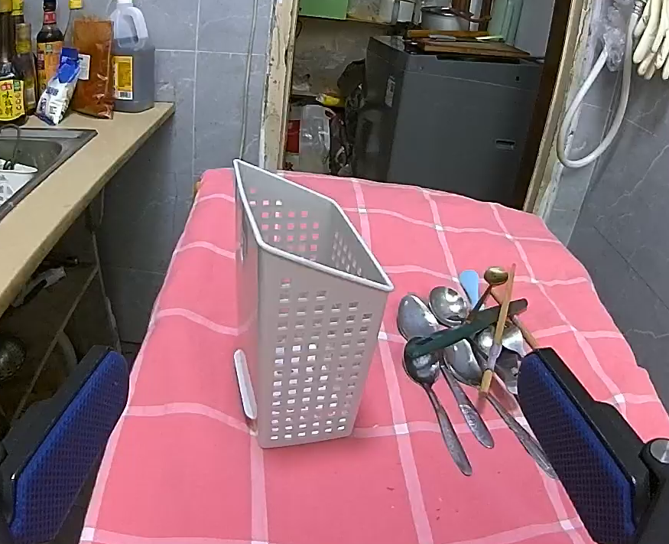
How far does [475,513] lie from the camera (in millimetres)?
281

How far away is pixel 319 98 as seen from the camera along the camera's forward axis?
2092 mm

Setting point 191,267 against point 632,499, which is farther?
point 191,267

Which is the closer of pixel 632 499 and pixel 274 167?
pixel 632 499

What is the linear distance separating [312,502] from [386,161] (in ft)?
4.31

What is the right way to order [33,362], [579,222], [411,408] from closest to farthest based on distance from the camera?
[411,408], [33,362], [579,222]

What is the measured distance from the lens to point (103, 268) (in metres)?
1.17

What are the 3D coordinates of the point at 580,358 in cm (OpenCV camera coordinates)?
(24.2, 9.1, 41.5)

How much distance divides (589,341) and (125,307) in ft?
3.84

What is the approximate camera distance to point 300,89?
6.946ft

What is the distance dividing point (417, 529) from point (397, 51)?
136.0 cm

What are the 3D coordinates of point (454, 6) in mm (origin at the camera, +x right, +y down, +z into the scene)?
(565, -1203, 1865)

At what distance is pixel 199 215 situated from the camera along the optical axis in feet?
1.71

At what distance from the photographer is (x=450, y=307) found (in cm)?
45.2

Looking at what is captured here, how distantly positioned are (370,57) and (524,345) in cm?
149.9

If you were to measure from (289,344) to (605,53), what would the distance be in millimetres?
996

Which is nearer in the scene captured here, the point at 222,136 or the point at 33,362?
the point at 33,362

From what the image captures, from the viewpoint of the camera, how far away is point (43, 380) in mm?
949

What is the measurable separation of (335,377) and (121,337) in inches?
47.67

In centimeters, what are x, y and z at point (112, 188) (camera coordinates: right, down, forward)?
(-54.2, -19.3, 104.8)

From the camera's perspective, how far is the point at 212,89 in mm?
940

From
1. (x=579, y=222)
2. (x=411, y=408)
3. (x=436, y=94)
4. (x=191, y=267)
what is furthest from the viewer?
(x=436, y=94)

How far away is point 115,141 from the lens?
72.8 cm
